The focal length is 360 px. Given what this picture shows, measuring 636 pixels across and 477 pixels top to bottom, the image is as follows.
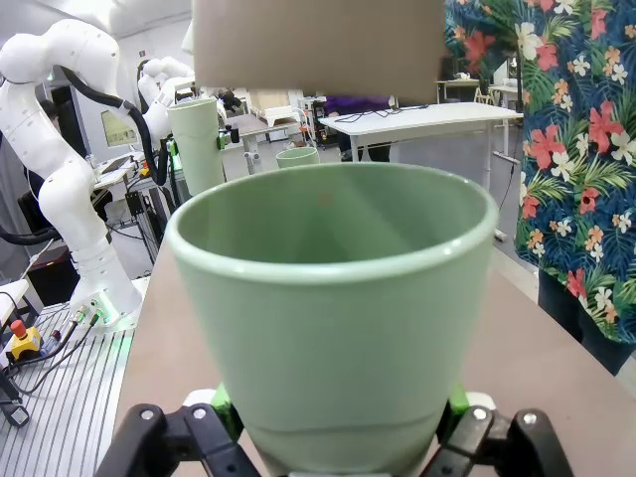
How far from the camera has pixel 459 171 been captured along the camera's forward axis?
354.0 centimetres

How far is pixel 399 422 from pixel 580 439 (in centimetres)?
35.0

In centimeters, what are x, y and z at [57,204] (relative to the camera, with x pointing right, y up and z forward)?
(-57.6, 10.2, 63.4)

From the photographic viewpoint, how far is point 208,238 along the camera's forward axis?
0.097m

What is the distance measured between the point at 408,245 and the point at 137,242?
263.6cm

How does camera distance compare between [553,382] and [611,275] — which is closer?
[553,382]

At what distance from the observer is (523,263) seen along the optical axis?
2058 mm

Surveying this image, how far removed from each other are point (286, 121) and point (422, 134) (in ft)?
2.984

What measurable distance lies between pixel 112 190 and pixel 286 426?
9.510ft

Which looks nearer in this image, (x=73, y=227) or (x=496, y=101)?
(x=73, y=227)

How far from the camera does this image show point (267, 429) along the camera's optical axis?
84mm

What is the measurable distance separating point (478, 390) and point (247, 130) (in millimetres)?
2177

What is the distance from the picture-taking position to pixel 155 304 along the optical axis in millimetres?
603

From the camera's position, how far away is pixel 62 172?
0.641m

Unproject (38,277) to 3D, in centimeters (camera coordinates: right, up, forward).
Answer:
(-187.6, -18.3, 186.4)

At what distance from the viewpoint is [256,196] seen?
0.359 ft

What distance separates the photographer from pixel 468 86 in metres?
5.367

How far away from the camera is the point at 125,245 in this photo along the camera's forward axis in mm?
2369

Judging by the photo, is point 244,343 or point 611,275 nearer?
point 244,343

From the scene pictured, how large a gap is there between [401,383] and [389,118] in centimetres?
205.4

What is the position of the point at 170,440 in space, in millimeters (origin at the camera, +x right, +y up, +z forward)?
(-42, -55, 86)

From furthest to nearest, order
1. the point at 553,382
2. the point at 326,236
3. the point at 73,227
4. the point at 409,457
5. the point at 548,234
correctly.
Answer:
1. the point at 73,227
2. the point at 548,234
3. the point at 553,382
4. the point at 326,236
5. the point at 409,457

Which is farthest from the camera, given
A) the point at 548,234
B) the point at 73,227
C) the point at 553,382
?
the point at 73,227
